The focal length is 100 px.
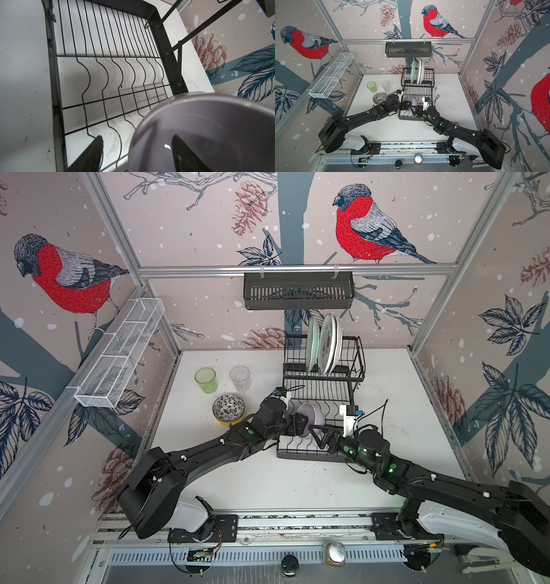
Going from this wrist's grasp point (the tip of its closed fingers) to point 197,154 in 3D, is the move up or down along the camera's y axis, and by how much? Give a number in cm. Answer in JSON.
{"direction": "down", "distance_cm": 1.9}

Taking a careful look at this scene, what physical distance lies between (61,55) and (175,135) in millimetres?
232

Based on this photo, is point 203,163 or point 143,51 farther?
point 143,51

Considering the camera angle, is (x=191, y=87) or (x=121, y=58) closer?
(x=121, y=58)

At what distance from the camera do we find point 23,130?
0.469 feet

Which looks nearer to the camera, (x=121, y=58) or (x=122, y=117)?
(x=122, y=117)

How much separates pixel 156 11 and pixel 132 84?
24.3 cm

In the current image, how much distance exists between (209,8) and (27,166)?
0.816m

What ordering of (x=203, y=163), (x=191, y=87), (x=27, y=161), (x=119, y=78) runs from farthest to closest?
(x=191, y=87) → (x=119, y=78) → (x=27, y=161) → (x=203, y=163)

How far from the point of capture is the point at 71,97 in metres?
0.181

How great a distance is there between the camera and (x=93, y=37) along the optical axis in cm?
22.5

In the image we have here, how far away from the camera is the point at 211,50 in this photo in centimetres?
53.6

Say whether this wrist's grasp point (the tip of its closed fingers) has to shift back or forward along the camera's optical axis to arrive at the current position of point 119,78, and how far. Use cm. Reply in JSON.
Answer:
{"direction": "forward", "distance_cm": 13.7}

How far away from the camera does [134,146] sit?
0.256 ft

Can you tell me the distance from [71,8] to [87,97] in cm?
19.5

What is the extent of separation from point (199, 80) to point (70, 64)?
1.674ft

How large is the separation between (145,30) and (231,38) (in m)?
0.443

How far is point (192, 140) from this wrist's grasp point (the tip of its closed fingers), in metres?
0.059

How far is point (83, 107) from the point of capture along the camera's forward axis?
184 millimetres

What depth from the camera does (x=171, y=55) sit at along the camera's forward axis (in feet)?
0.953

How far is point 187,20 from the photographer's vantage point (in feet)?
2.014

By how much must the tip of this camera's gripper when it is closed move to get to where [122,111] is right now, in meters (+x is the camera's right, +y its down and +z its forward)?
(-0.032, 0.006, 0.122)

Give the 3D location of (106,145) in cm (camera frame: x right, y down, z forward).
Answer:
(-5.9, 11.1, 18.7)

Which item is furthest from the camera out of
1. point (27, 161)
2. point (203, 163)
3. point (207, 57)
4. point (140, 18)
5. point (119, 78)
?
point (207, 57)

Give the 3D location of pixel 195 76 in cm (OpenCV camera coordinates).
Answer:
(26.9, -3.2, 44.8)

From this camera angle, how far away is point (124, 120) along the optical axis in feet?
0.704

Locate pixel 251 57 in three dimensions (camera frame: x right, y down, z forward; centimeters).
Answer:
(50.2, -10.7, 42.2)
